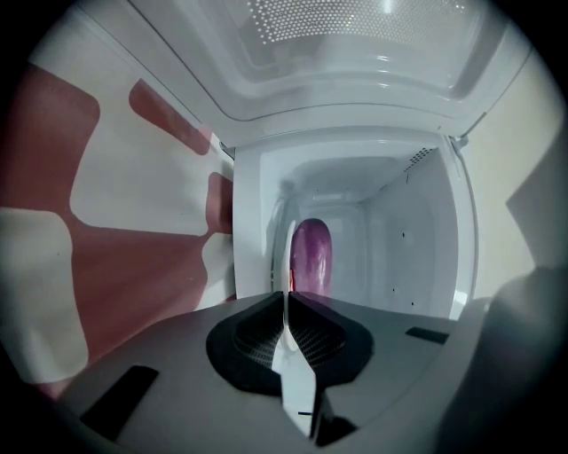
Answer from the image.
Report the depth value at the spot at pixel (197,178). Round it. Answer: About 0.10 m.
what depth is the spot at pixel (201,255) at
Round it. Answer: About 0.10 m.
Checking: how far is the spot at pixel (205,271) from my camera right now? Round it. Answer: About 0.10 m.
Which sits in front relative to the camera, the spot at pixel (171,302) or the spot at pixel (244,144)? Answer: The spot at pixel (171,302).
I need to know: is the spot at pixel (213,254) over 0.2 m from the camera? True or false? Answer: False.
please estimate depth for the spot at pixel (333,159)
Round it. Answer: About 0.13 m.
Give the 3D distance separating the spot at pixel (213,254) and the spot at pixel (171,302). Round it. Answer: About 0.06 m.
